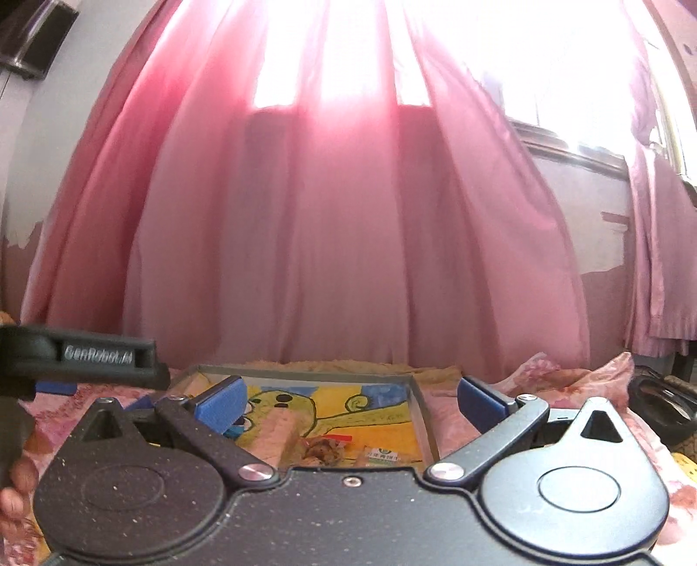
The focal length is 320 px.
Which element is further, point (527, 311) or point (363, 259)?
point (363, 259)

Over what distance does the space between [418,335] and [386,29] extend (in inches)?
24.28

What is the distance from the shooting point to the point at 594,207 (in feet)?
1.810

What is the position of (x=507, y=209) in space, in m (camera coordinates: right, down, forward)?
(0.215, -0.124, 0.402)

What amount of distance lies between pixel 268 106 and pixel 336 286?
0.412 metres

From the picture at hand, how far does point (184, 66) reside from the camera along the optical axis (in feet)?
1.598

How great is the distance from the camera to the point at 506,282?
419 mm

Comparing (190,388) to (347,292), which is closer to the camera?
(190,388)

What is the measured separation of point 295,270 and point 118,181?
39.7 cm

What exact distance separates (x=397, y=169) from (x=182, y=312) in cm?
48.1

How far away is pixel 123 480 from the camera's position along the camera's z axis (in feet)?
0.144

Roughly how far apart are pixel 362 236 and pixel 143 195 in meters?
0.444

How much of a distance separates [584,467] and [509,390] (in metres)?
0.387

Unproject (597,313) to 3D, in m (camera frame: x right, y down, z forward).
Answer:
(0.543, 0.030, 0.570)

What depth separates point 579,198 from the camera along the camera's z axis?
55.4cm

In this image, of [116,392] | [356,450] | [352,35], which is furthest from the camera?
[352,35]

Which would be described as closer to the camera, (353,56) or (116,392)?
(116,392)

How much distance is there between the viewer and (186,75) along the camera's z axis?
0.496 meters

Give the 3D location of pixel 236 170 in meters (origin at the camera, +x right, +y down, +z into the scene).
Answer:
(-0.233, -0.258, 0.587)

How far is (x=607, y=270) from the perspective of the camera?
22.03 inches

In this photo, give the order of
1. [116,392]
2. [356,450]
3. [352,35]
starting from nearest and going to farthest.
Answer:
[356,450]
[116,392]
[352,35]

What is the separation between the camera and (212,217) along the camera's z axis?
57.8cm

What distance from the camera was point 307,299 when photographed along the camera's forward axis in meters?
0.598
